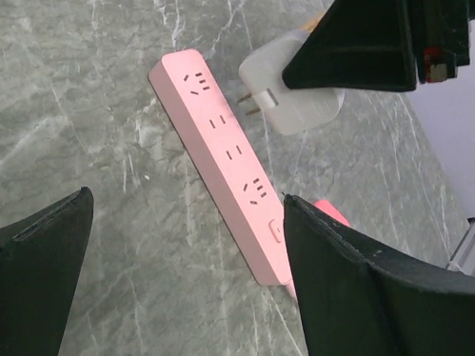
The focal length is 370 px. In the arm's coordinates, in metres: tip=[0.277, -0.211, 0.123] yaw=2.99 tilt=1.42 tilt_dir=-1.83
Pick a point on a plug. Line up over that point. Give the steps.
Plug: pixel (294, 110)
Where the gripper would land: (84, 253)
Offset right in the picture ≈ 0.098 m
Offset up in the picture ≈ 0.096 m
Picture right, in the arm's axes = (cos(yaw), sin(yaw)) = (cos(2.99), sin(2.99)) = (-0.989, 0.151)
Picture up, in the arm's axes = (-sin(yaw), cos(yaw)) = (-0.151, -0.989)
Move = offset right * picture right + offset up * picture up = 0.098 * (-0.989, 0.151) + 0.096 * (-0.151, -0.989) = (-0.111, -0.080) m
Goal = tip + move = (0.277, -0.211) + (-0.111, -0.080) = (0.166, -0.291) m
Distance to move = sqrt((-0.111)^2 + (-0.080)^2) = 0.137 m
Lined up before the move (within 0.02 m)? 0.137 >= 0.02, so no
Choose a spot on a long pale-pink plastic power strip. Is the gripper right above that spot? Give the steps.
Long pale-pink plastic power strip: pixel (214, 139)
Where the gripper would land: (84, 253)
Offset right in the picture ≈ 0.077 m
Offset up in the picture ≈ 0.095 m
Picture right, in the arm's axes = (cos(yaw), sin(yaw)) = (cos(2.99), sin(2.99)) = (-0.989, 0.151)
Picture up, in the arm's axes = (-sin(yaw), cos(yaw)) = (-0.151, -0.989)
Move = offset right * picture right + offset up * picture up = 0.077 * (-0.989, 0.151) + 0.095 * (-0.151, -0.989) = (-0.090, -0.082) m
Goal = tip + move = (0.277, -0.211) + (-0.090, -0.082) = (0.187, -0.293) m
Distance to move = sqrt((-0.090)^2 + (-0.082)^2) = 0.122 m
Lined up (within 0.02 m)? 0.122 >= 0.02, so no
